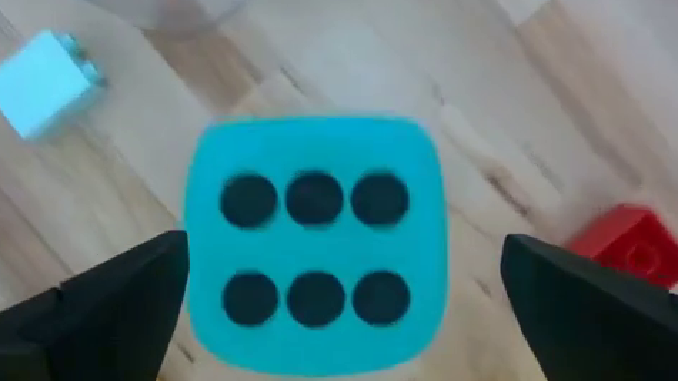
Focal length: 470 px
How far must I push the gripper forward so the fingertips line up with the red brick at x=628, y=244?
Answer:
72mm
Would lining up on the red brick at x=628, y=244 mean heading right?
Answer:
yes
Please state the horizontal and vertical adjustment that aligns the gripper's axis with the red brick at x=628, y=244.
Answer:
right by 123mm and down by 39mm
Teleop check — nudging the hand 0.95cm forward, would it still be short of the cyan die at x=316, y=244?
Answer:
yes
